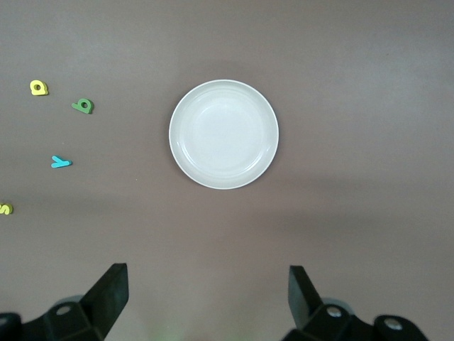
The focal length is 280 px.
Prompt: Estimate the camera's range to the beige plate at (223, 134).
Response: 51.5 cm

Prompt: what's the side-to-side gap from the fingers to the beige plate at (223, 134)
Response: Right by 0.4 cm

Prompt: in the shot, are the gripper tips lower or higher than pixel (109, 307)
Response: Higher

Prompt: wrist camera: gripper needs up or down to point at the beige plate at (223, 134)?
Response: Up

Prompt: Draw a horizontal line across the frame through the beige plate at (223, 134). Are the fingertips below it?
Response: Yes

